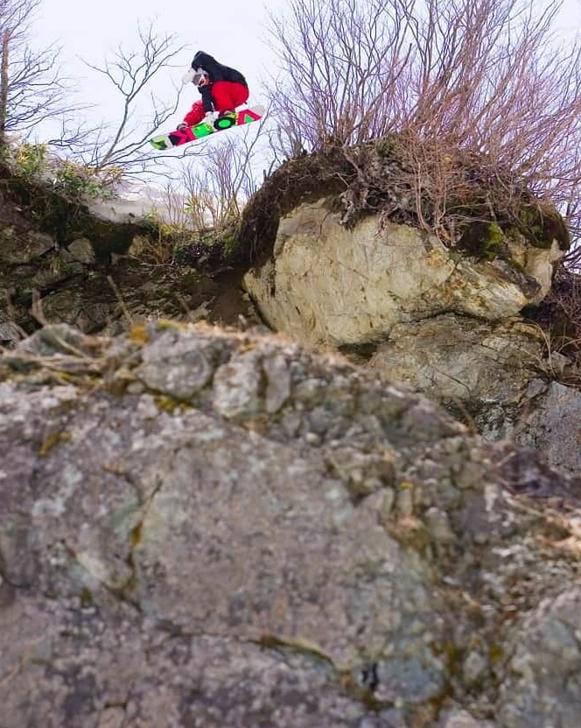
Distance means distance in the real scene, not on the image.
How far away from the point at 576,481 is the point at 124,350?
2.21 meters

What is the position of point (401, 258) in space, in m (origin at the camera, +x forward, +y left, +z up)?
(6.63, -1.16, 1.10)

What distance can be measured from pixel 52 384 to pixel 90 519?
75cm

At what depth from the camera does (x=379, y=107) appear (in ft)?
22.0

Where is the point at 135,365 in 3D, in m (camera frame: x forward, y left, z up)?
(3.05, 0.75, -0.01)

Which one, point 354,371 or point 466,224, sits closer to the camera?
point 354,371

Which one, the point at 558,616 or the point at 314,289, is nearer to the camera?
the point at 558,616

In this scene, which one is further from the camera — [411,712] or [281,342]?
[281,342]

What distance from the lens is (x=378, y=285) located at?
681 cm

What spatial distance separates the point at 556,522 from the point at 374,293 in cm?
444

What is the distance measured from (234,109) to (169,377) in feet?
18.4

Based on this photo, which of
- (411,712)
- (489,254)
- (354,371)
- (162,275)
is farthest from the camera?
(162,275)

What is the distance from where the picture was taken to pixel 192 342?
3.10 m

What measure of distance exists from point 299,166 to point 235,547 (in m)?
5.57

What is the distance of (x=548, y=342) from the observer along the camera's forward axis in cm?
674

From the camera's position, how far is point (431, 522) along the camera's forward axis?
2.68m

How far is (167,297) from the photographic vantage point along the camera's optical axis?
8.28 metres

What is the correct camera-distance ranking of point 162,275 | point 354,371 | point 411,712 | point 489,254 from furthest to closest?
point 162,275, point 489,254, point 354,371, point 411,712

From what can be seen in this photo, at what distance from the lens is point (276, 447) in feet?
9.09

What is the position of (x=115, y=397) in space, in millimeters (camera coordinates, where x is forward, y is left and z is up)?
(2946, 812, -155)

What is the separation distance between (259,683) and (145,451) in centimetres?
105

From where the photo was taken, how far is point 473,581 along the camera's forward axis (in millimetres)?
2593

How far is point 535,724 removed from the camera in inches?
89.1
